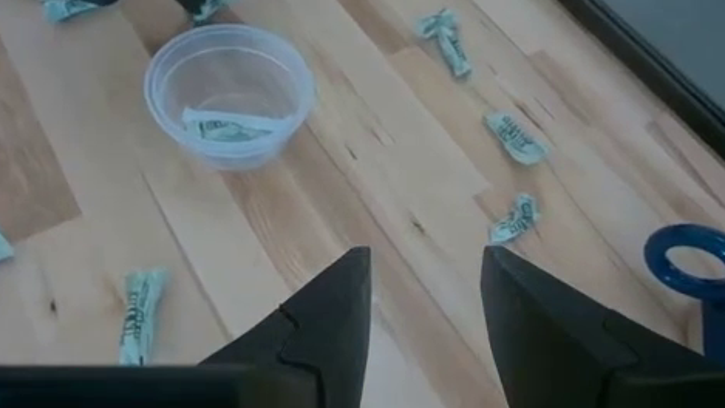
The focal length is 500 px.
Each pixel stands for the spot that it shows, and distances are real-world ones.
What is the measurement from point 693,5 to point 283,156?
7.987 feet

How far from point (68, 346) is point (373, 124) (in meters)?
0.252

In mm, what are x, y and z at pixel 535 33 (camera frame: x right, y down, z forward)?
(174, -172, 491)

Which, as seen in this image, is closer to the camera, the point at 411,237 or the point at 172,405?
the point at 172,405

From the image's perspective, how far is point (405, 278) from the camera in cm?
34.6

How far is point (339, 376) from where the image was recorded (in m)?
0.070

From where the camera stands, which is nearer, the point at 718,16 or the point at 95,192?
the point at 95,192

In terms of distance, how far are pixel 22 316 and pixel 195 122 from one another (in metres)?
0.161

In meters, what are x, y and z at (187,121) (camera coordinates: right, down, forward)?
(-0.127, -0.061, 0.369)

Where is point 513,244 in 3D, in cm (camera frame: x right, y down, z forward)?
(11.3, 3.0, 37.3)

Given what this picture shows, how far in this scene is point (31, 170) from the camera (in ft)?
1.103

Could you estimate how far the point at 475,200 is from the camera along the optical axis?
38.5 cm

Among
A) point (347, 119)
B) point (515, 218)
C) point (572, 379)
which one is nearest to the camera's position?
point (572, 379)

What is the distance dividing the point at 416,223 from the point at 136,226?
0.619ft

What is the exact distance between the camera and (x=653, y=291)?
0.376 meters

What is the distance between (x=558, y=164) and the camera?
41.7 centimetres

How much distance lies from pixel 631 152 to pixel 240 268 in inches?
13.71

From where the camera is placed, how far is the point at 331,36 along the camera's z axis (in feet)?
1.443

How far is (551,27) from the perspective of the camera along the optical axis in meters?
0.500

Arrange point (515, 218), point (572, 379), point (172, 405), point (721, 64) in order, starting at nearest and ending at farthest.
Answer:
1. point (172, 405)
2. point (572, 379)
3. point (515, 218)
4. point (721, 64)

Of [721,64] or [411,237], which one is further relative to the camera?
[721,64]

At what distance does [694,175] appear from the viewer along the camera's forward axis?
0.439 metres

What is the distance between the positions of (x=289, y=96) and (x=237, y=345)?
32.5cm
